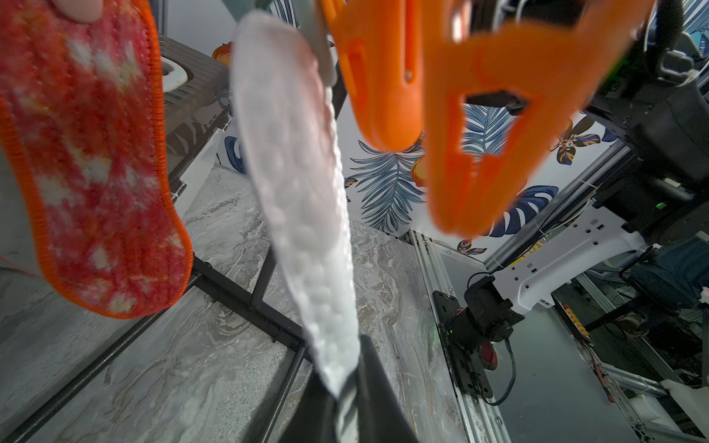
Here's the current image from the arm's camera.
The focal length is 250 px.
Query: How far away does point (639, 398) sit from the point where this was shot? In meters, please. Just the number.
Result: 0.656
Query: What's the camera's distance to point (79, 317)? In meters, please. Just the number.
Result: 0.286
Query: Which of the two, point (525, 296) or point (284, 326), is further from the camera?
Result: point (525, 296)
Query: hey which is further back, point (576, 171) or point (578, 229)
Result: point (576, 171)
